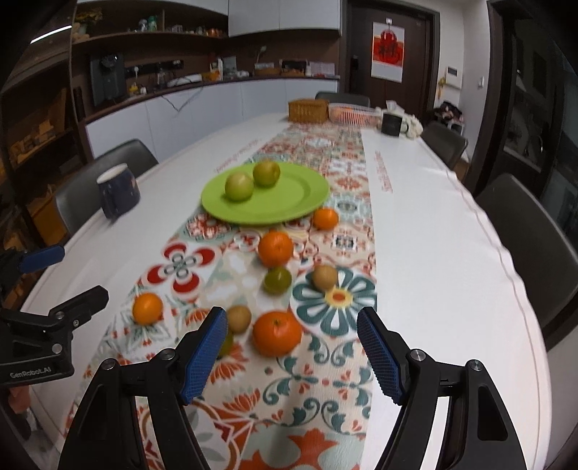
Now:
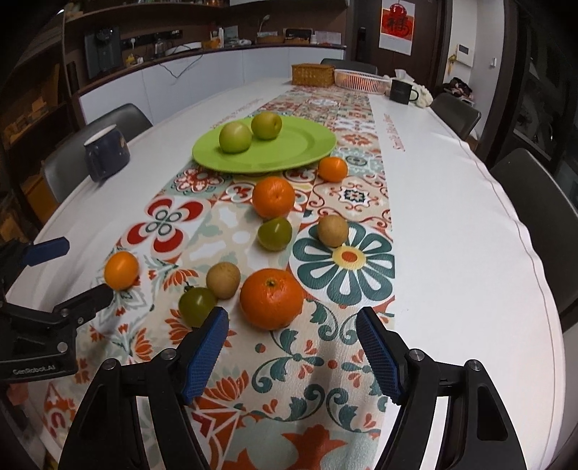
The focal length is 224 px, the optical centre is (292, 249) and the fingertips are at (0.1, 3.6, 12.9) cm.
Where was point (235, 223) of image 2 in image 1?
[244, 269]
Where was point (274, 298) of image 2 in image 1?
[279, 332]
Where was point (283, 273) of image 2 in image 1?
[286, 313]
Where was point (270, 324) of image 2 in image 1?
[275, 352]
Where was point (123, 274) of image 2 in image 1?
[150, 311]
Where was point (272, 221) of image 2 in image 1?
[275, 270]
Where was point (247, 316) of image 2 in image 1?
[258, 346]
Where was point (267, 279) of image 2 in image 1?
[274, 318]
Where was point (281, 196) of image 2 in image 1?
[282, 249]
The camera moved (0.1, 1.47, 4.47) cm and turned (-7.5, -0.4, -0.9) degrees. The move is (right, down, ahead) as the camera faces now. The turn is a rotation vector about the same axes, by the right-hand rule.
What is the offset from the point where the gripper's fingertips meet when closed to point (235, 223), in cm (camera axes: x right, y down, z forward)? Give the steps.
Match in image 1: (244, 269)
Lens distortion: too large to triangulate
Depth ≈ 21.4 cm
Right of the camera ≈ -5.6 cm
Down from the camera ≈ -2.5 cm
Offset = (right, down, depth) − fingertips = (-5.6, -2.5, 21.4) − (0.1, 3.6, 12.9) = (-5.7, -6.1, 8.5) cm
Between the fingers? no
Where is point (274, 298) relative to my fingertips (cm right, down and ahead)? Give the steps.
Match in image 1: (279, 332)
Lens distortion: small
With the camera's turn undone = (279, 332) rotated by (7.5, 0.4, 0.9) degrees = (280, 300)
Shift in x = 280 − 274 = 6 px, too small to triangulate
Depth ≈ 13.0 cm
Right of the camera = (x − centre x) × depth / focal length = (274 − 292) × 13.0 / 224 = -1.0 cm
Down from the camera = (y − centre y) × depth / focal length = (298 − 249) × 13.0 / 224 = 2.8 cm
Offset = (right, down, depth) − fingertips = (-1.0, 2.8, 13.0) − (0.1, 3.6, 12.9) = (-1.1, -0.8, 0.1) cm
Between the fingers? yes
